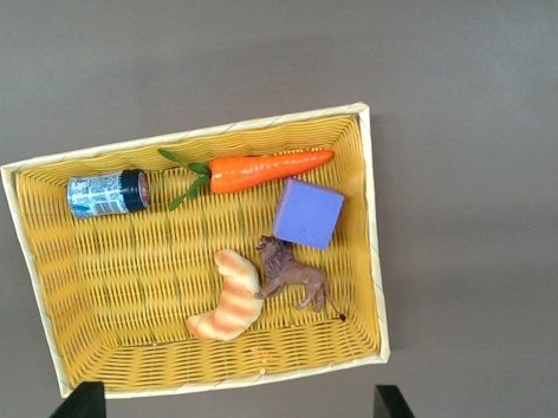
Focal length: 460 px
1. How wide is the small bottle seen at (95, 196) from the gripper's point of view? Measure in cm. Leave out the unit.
4.3
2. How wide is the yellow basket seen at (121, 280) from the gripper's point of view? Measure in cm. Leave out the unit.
38.4
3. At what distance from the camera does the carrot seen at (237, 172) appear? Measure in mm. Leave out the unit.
504
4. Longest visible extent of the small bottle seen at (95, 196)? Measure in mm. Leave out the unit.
86
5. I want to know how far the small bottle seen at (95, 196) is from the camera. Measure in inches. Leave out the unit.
19.5
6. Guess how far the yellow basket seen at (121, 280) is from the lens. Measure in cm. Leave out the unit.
56.5
